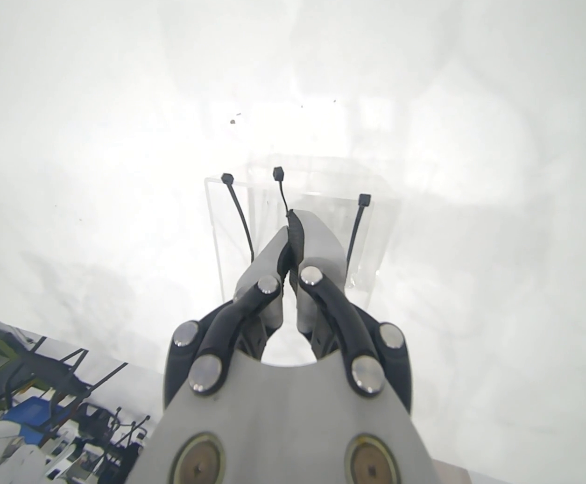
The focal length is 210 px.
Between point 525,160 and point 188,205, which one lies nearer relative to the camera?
point 525,160

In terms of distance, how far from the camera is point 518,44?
0.239 feet

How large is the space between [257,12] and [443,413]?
36.1 cm

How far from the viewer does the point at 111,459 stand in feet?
11.478

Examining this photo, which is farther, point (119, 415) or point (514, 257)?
point (119, 415)

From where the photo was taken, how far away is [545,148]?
8.9 cm

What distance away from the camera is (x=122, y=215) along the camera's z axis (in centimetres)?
19.7

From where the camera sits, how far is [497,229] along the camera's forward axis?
114 millimetres

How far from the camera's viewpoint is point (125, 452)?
3581 millimetres

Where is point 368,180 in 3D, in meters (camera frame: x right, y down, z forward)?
(0.046, -0.038, 0.120)

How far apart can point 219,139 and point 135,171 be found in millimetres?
81

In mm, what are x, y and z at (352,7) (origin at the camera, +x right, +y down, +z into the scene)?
(26, -103, 81)

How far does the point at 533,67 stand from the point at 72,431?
5.559m

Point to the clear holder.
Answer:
(365,269)

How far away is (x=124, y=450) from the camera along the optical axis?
141.09 inches

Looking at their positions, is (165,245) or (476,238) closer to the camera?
(476,238)

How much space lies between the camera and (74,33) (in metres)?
0.119

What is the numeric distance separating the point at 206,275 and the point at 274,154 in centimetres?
14.4
